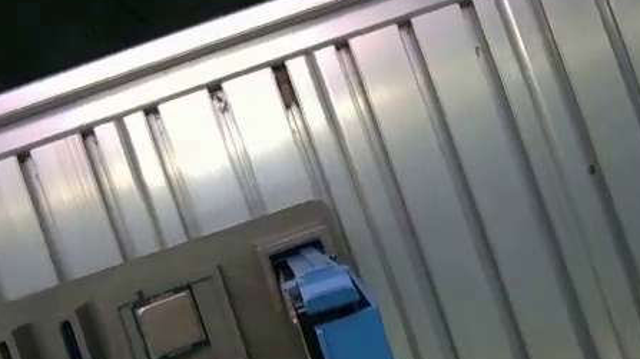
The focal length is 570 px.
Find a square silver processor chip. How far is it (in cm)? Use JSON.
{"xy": [172, 329], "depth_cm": 31.6}
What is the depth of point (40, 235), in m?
0.334
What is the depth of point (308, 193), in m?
0.338
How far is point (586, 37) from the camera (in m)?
0.344
